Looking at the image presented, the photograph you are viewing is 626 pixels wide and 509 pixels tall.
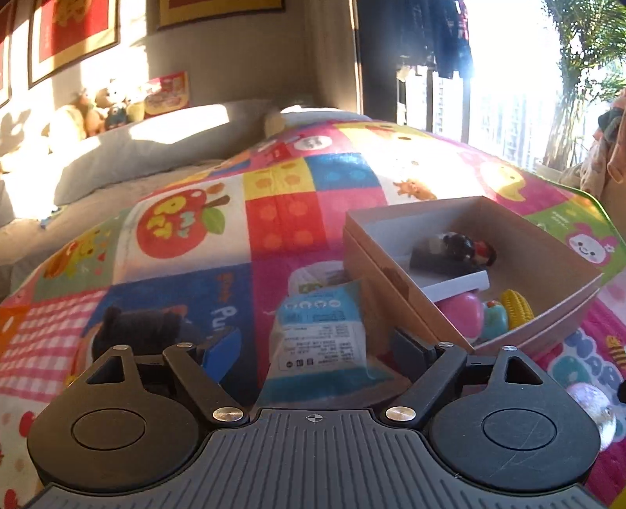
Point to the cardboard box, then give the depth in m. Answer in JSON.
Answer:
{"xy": [375, 274], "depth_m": 0.239}

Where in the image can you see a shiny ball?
(590,403)

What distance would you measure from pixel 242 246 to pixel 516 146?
9.047ft

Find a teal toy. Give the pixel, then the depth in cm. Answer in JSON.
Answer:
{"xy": [495, 319], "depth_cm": 19.8}

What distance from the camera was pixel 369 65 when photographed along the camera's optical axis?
1031 mm

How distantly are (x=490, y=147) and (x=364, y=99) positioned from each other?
2077 millimetres

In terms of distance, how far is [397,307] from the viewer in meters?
0.208

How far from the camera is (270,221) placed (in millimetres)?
375

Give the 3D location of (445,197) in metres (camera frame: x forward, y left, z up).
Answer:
(0.423, -0.207, 0.096)

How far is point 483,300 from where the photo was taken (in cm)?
25.6

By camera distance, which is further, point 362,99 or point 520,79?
point 520,79

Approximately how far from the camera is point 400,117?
1.371 m

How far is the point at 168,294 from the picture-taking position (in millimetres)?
300

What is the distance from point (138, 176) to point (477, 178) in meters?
1.328

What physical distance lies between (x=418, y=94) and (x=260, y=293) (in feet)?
12.527

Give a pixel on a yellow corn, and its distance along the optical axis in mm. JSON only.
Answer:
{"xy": [516, 308], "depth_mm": 209}

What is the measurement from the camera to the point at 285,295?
0.290 meters

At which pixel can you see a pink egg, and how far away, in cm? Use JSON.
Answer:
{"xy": [462, 309], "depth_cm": 20.8}

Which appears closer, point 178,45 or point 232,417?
point 232,417

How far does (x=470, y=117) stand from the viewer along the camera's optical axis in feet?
8.062

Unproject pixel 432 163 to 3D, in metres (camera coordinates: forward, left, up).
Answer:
(0.468, -0.207, 0.166)

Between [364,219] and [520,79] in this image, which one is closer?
[364,219]
